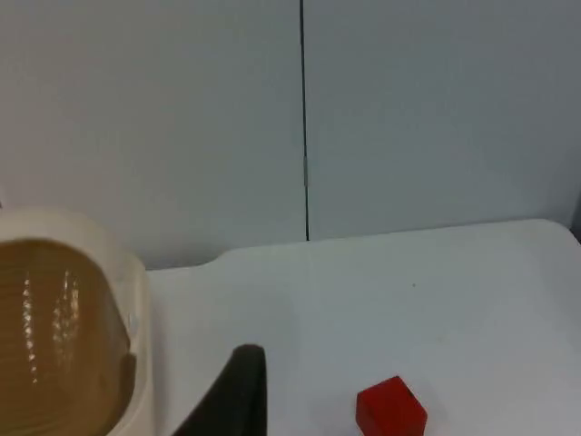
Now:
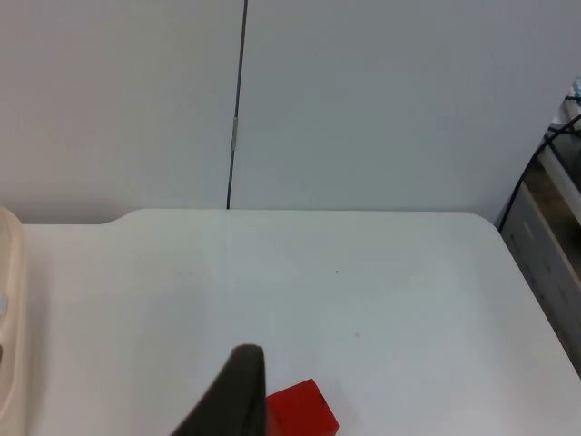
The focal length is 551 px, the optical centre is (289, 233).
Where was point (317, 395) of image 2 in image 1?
[403, 388]
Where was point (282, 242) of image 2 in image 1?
[360, 264]
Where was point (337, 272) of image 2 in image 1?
[414, 285]
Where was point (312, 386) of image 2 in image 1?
[398, 381]
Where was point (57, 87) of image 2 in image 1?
[158, 154]
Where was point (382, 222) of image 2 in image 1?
[453, 237]
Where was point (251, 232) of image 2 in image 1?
[331, 259]
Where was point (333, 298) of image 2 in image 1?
[413, 308]
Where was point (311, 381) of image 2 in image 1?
[397, 377]
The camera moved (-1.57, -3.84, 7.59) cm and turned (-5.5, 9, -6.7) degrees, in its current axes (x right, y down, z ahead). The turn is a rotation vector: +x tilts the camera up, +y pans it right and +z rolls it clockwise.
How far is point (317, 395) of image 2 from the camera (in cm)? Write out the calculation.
Same point in image 1: (403, 388)
Lens distortion: small
Corrected for the turn = (403, 388) rotated by (5.5, -9, 6.7) degrees = (299, 337)
Shift in y = 337 - 395 = -58 px
Pixels from centre = 337 - 233 = 104 px
Depth = (focal length · move down - pixels from centre · move ahead) / shift = (551 · (-3.84) - 104 · 7.59) / (-58) = (-2115.84 - 789.36) / (-58) = -2905.2 / (-58) = 50.1 cm
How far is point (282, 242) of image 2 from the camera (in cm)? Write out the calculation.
Same point in image 1: (360, 264)
Lens distortion: small
Corrected for the turn = (360, 264) rotated by (5.5, -9, 6.7) degrees = (272, 214)
Shift in y = 214 - 242 = -28 px
Pixels from centre = 214 - 233 = -19 px
Depth = (focal length · move down - pixels from centre · move ahead) / shift = (551 · (-3.84) - (-19) · 7.59) / (-28) = (-2115.84 - (-144.21)) / (-28) = -1971.63 / (-28) = 70.4 cm
